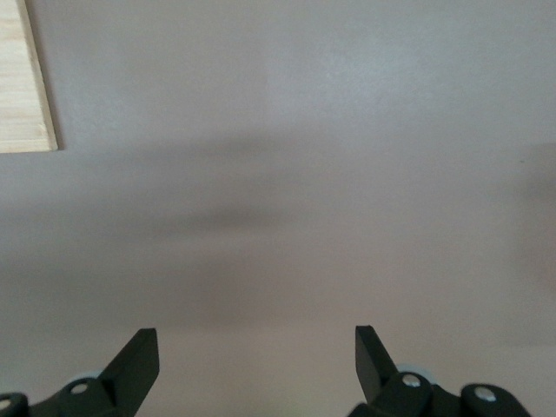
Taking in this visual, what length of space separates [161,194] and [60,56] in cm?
23.7

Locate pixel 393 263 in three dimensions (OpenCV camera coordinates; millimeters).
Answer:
(180, 85, 531)

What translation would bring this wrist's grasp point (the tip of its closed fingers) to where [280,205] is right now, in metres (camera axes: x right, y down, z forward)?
(0.011, -0.066, 0.352)

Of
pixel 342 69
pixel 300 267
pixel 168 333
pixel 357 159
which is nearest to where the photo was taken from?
pixel 342 69

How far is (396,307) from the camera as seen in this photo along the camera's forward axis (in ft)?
1.815

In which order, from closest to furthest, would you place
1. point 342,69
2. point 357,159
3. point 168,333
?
point 342,69 → point 357,159 → point 168,333

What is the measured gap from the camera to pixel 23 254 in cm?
57.1

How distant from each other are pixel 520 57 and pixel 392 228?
0.279m

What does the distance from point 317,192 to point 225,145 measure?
0.503 feet

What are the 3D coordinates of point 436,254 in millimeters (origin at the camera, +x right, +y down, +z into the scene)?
(244, 69, 522)

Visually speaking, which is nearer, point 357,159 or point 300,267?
point 357,159

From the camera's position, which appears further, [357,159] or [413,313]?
[413,313]

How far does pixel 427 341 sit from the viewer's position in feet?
1.865

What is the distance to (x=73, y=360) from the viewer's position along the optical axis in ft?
2.084

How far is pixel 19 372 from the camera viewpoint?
0.650m

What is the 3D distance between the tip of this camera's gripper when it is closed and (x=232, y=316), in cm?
44.2

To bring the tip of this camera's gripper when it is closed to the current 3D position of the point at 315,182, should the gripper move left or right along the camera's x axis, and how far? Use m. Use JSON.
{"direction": "right", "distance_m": 0.064}

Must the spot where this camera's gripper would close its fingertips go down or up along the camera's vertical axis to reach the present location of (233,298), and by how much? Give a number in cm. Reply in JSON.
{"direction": "down", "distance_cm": 9.1}

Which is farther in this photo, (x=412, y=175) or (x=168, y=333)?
(x=168, y=333)

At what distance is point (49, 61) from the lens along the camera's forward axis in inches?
18.77

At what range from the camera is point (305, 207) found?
20.25 inches

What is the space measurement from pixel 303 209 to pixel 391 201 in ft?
0.432

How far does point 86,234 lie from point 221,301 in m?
0.250

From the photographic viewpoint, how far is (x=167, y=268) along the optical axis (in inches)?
22.15

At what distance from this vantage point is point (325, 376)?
605mm

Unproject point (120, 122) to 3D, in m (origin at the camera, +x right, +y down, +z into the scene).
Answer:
(-0.237, -0.129, 0.496)

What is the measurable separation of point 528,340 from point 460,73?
1.475 feet
